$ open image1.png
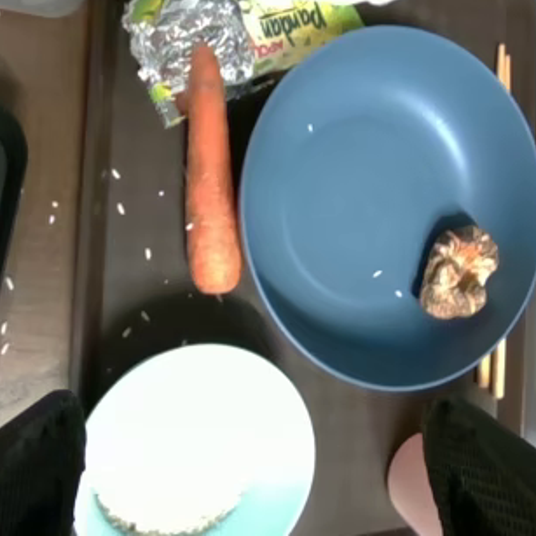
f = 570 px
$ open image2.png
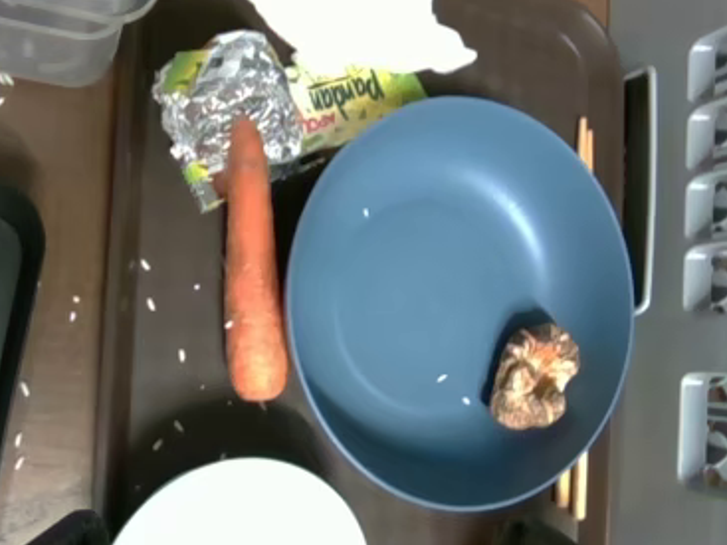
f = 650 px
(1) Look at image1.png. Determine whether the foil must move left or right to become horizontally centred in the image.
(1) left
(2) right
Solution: 2
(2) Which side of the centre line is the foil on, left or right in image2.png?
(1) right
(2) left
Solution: 2
